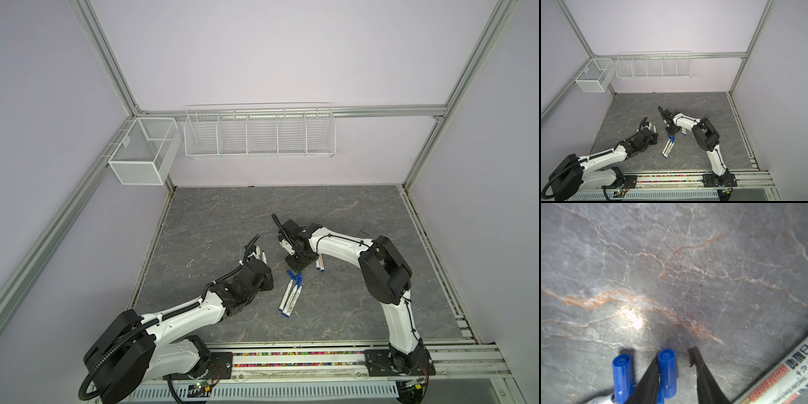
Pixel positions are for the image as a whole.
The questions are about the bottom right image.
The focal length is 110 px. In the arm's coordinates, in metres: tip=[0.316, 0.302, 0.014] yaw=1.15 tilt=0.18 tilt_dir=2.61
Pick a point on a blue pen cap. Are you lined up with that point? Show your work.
Blue pen cap: at (667, 374)
Where the gripper would land: (676, 363)
Error right in the picture ≈ -0.007 m
Error up in the picture ≈ 0.003 m
Picture right, in the arm's axes = (cos(yaw), sin(yaw)) = (cos(1.15), sin(1.15)) = (0.408, 0.913)
Picture up, in the arm's axes = (-sin(yaw), cos(yaw)) = (-0.913, 0.408)
Move = error right × picture right + error up × picture up = -0.007 × (0.408, 0.913) + 0.003 × (-0.913, 0.408) = (-0.006, -0.005) m
Goal = tip + move = (0.316, 0.302) + (-0.006, -0.005) = (0.310, 0.297) m
Length of the move = √((-0.006)² + (-0.005)²) = 0.008 m
Lined up (within 0.02 m)? 0.008 < 0.02, so yes
